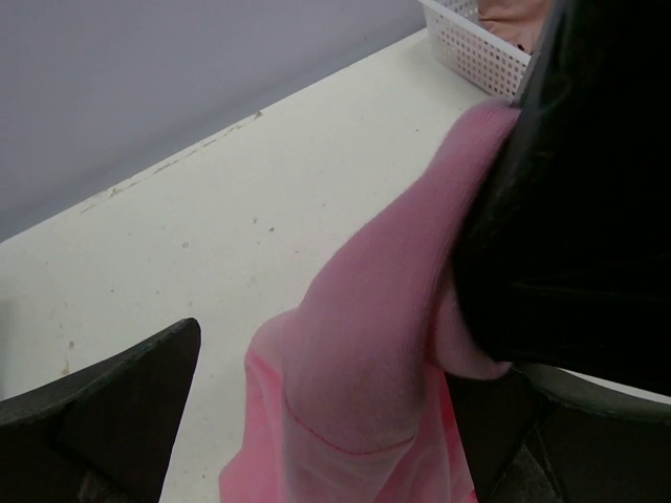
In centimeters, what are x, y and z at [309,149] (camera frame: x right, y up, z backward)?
(-4.5, 14.7, -56.8)

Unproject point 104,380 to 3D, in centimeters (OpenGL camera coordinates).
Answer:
(-5.3, -2.8, -9.0)

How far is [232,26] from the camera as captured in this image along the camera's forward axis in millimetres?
538

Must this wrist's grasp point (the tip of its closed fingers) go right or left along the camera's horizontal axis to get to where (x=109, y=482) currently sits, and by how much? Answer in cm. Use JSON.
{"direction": "left", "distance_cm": 4.3}

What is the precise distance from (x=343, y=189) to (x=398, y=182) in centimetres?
7.2

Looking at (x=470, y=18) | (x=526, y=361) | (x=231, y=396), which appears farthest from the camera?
(x=470, y=18)

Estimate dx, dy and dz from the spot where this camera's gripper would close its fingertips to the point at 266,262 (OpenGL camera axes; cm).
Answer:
(-8.0, 1.6, -32.9)

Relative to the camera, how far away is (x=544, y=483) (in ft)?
0.251

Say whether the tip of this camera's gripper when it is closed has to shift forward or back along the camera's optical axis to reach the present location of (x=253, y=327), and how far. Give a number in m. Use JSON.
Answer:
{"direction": "forward", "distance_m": 0.289}

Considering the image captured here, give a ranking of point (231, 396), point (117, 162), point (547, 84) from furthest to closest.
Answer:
point (117, 162) > point (231, 396) > point (547, 84)

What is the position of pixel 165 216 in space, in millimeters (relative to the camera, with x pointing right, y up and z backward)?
(-230, 50, -529)

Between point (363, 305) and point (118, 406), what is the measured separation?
6.1cm

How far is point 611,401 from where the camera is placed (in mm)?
73

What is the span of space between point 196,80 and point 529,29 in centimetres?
48.9

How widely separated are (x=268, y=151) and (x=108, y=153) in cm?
22.1

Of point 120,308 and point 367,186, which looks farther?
point 367,186

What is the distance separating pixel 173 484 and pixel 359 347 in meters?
0.370

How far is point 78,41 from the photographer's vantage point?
1.480 feet

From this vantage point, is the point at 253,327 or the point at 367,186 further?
the point at 367,186

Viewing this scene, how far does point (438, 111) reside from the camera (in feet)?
1.917

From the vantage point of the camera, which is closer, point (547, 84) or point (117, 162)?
point (547, 84)

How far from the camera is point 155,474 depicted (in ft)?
0.365

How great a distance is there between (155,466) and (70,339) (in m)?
0.422

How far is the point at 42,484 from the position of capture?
0.069 meters

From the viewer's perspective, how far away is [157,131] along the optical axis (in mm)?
579

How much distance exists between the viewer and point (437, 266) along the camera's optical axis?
0.071m

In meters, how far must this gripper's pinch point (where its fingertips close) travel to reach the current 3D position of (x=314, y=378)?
0.051
